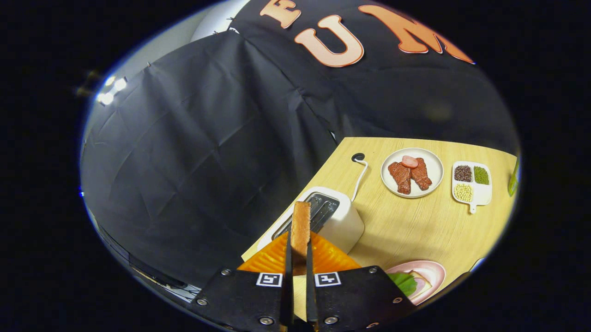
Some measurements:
Camera-to-spot at (348, 72) range? Reply in plain English. -> Its depth is about 53.7 cm.
How much further from the lens than the bread at pixel (301, 226) is the spot at (424, 128)? Reply in plain English. -> Approximately 36.0 cm.
How far from the bread at pixel (301, 226) is the toaster at pixel (323, 216)? Reply in plain English. -> Best guess: 14.2 cm.
Please report the distance between the lens and the toaster at pixel (323, 216). Reply in plain English. -> Roughly 26.1 cm.
The spot at (364, 241) is how far from the spot at (284, 145)? Reply in plain English. -> It comes to 73.7 cm.
How much distance separates the camera from the spot at (284, 145)? Reply in plain English. -> Somewhere near 89.7 cm.
